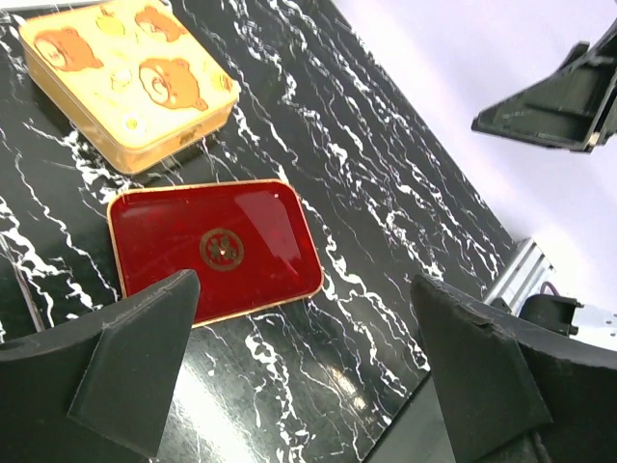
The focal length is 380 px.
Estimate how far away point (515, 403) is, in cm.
7.8
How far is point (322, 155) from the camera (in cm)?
60.9
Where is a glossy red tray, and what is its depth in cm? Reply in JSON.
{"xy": [238, 231], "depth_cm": 48.5}
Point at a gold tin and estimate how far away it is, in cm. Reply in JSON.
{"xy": [119, 63], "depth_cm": 43.1}
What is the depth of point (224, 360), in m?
0.42
